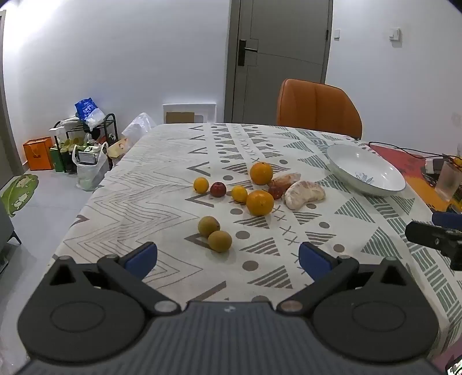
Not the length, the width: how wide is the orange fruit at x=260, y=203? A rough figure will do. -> approx. 4cm
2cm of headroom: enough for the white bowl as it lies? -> nope
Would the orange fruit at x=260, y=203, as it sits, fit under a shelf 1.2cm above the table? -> nope
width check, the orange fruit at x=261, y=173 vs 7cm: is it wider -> nope
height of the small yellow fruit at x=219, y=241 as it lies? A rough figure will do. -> approx. 2cm
